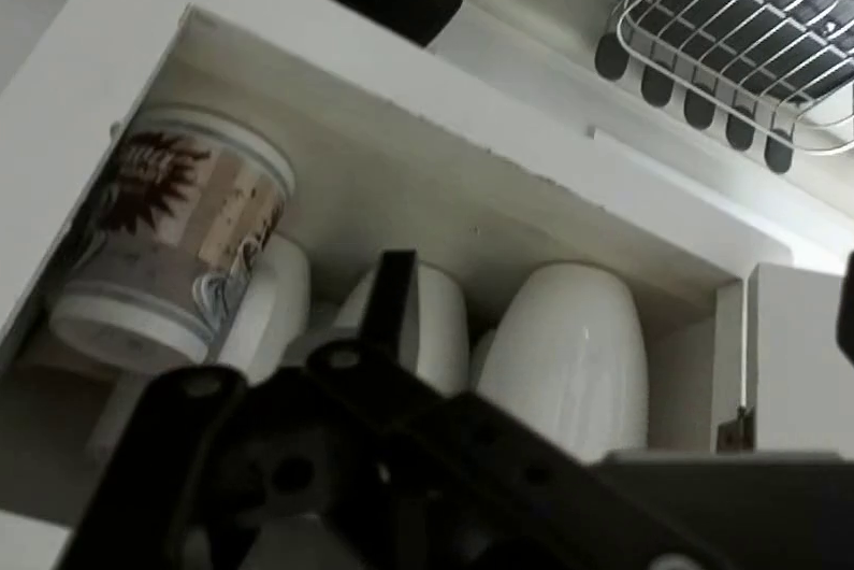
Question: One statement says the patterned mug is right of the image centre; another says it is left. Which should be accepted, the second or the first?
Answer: the second

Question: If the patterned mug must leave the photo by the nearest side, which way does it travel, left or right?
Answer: left

